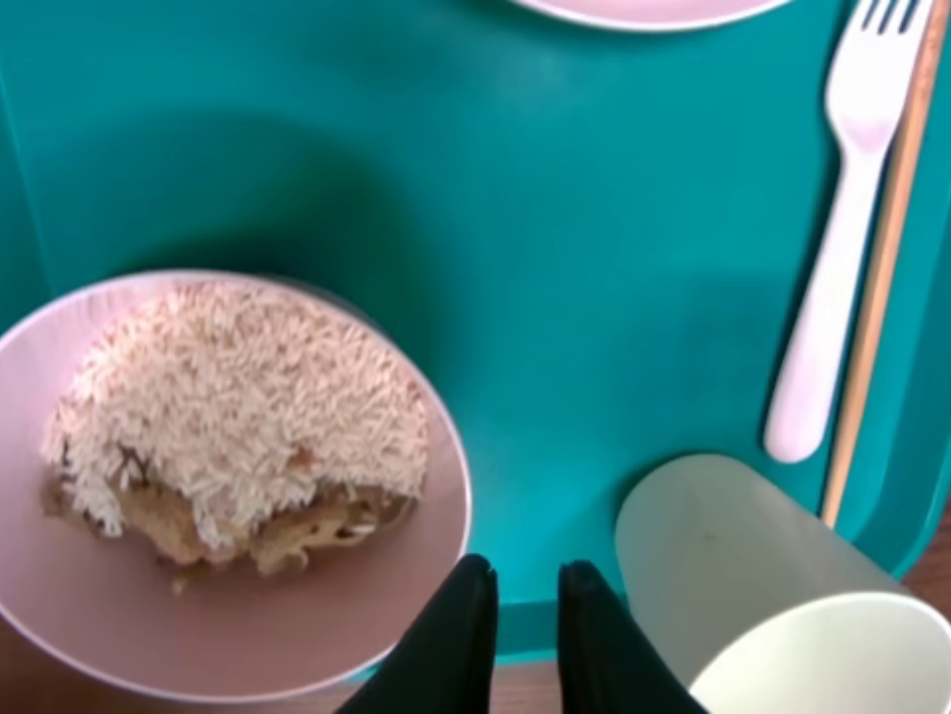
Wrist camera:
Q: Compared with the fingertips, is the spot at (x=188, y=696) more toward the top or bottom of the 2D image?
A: bottom
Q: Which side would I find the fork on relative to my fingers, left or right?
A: right
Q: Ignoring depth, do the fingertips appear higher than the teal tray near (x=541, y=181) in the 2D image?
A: no
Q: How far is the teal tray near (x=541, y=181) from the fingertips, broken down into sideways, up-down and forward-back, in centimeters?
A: 0.4 cm right / 3.6 cm up / 11.7 cm forward
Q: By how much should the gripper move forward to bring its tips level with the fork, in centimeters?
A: 12.9 cm
